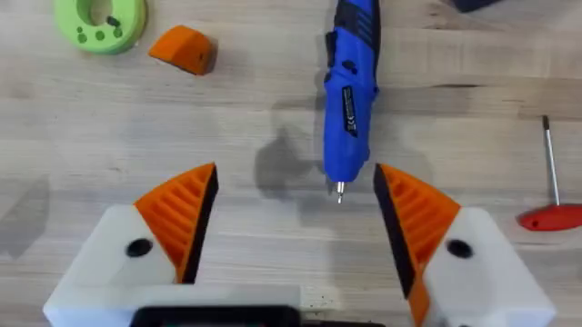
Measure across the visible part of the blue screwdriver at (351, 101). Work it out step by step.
True size ≈ 4.6 cm
Endpoints: (327, 101), (373, 102)
Size in the image = √((373 − 327)² + (102 − 101)²) = 46 px
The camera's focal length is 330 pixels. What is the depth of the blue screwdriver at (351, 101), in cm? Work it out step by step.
Distance from the camera = focal length × true size / size in the image = 330 × 4.6 / 46 = 33.0 cm
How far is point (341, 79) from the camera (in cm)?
32.3
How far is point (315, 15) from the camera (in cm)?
35.4
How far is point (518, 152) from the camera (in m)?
0.367
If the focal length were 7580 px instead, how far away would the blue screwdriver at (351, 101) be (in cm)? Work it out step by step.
Distance from the camera = focal length × true size / size in the image = 7580 × 4.6 / 46 = 758.0 cm
